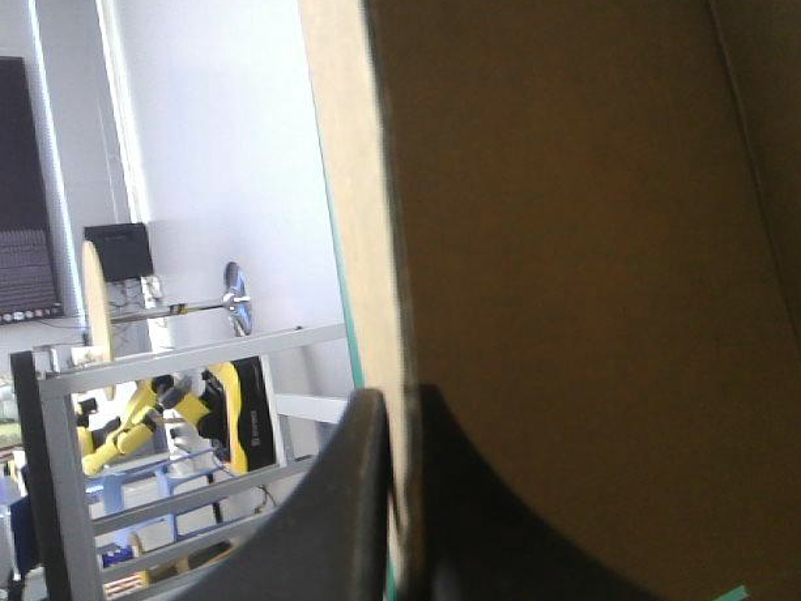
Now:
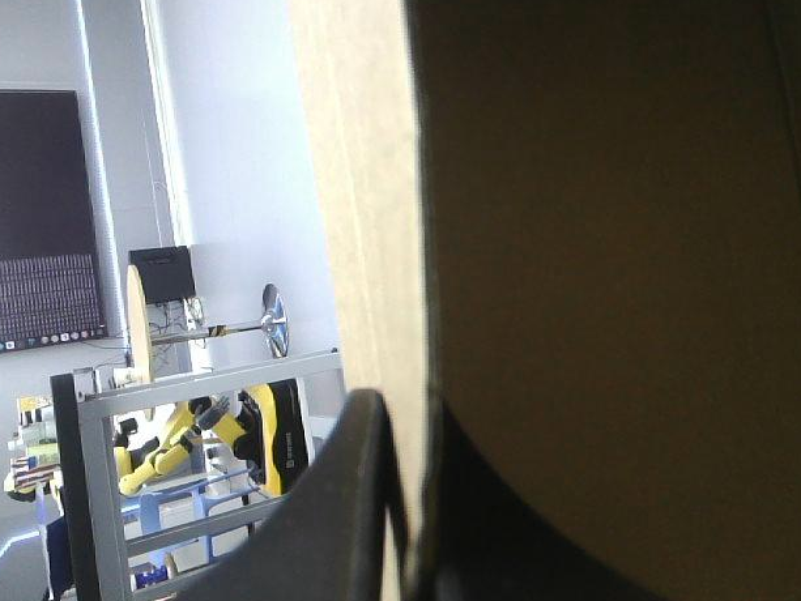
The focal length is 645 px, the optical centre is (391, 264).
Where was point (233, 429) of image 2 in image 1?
[197, 408]
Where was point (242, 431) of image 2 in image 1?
[206, 410]
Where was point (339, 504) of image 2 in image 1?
on the gripper
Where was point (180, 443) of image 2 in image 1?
[143, 422]
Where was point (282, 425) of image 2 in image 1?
[247, 403]
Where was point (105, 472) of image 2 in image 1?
[69, 452]
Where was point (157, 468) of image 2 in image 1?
[120, 448]
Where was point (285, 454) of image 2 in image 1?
[250, 432]
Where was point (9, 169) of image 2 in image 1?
out of view
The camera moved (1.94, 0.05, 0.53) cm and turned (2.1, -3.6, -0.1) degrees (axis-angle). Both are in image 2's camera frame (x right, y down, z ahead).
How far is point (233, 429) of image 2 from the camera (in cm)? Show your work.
Same point in image 1: (197, 408)
Lens distortion: small
Without the rotation = (197, 408) rotated by (-2.1, 3.6, 0.1) degrees = (239, 430)
Disparity in x = 239 - 233 = 6 px, too small to triangulate
Estimated depth ≈ 286.2 cm
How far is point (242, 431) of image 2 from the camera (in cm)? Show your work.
Same point in image 1: (206, 410)
Lens distortion: small
Without the rotation = (206, 410) rotated by (-2.1, 3.6, 0.1) degrees = (247, 432)
Disparity in x = 247 - 242 = 5 px, too small to triangulate
Estimated depth ≈ 285.4 cm
